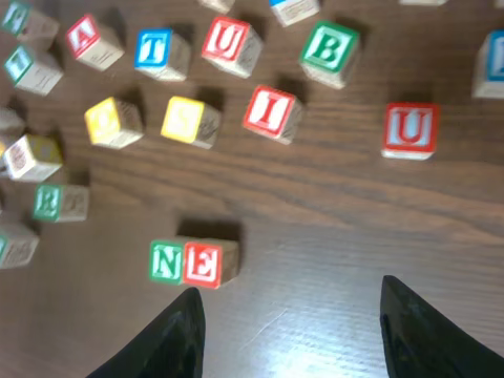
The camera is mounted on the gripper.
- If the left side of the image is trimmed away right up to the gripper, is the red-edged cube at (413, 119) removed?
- no
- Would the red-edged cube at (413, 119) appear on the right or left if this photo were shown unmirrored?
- right
